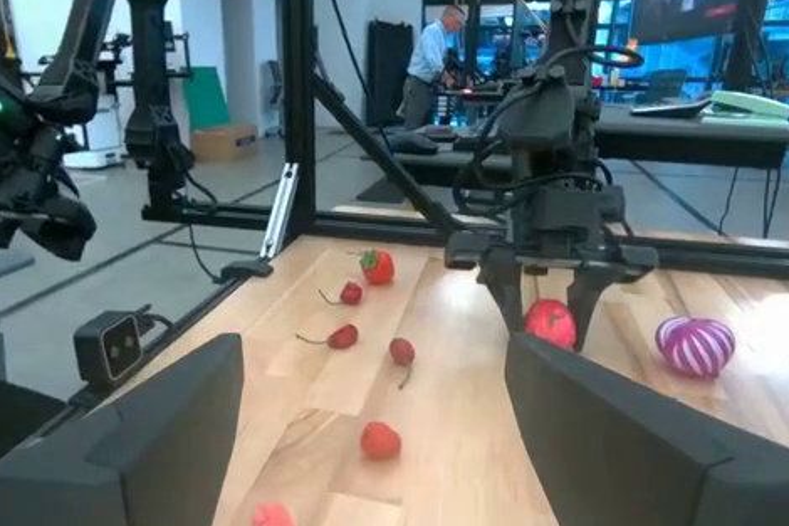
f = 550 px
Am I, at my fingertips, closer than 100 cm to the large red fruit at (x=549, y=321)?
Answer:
Yes
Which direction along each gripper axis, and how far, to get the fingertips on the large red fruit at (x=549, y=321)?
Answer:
Right by 17.9 cm, then down by 16.3 cm, then forward by 32.6 cm
